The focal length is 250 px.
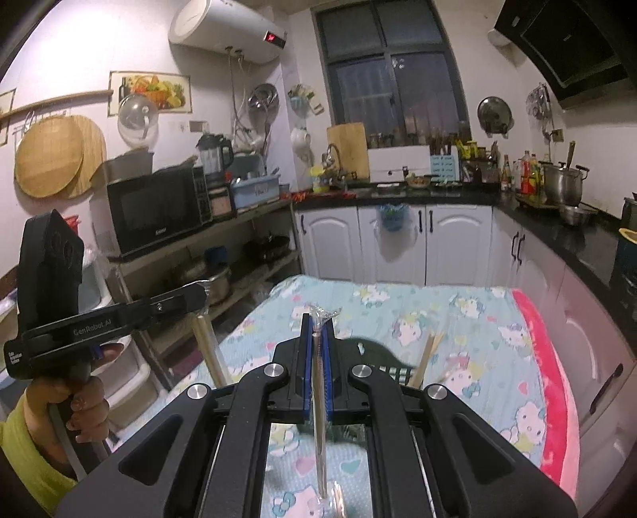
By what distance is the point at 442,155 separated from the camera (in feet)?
5.062

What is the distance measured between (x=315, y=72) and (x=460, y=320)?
7.016 feet

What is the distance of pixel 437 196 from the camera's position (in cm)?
121.7

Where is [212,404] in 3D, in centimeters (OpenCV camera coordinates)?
(-3.3, 4.5, 6.2)

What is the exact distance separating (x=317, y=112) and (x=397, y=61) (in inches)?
34.10

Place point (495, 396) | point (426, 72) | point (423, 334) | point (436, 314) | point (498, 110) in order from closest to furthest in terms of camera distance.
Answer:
point (495, 396) → point (423, 334) → point (436, 314) → point (498, 110) → point (426, 72)

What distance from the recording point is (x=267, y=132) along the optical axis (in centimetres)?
168.0

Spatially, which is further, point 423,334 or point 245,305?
point 245,305

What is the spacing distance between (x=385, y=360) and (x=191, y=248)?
131.1 cm

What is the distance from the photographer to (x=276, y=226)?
5.541 feet

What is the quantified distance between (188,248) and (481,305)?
1.405 m

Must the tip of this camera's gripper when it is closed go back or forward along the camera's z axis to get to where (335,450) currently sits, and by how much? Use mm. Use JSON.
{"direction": "forward", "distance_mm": 152}

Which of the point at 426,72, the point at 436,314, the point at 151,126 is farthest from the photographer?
the point at 426,72

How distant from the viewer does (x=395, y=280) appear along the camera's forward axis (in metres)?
1.529

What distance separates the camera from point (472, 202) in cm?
113.5

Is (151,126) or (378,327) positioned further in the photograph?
(151,126)

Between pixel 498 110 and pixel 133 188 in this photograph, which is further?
pixel 498 110

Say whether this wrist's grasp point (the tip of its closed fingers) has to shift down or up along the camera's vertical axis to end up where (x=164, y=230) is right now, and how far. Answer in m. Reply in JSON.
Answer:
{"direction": "up", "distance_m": 0.154}

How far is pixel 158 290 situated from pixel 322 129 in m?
1.720

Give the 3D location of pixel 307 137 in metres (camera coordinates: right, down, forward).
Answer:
(-0.075, -0.966, 1.735)

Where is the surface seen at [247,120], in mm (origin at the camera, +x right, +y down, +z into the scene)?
(-529, -1073, 1592)

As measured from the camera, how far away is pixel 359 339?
0.298 metres

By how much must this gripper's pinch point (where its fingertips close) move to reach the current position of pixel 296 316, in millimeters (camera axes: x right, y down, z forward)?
(-55, 112, 518)

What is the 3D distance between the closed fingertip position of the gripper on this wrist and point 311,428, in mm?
305

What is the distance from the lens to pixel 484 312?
49.9cm

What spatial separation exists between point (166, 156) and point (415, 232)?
150.4cm

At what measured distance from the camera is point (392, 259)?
1.476m
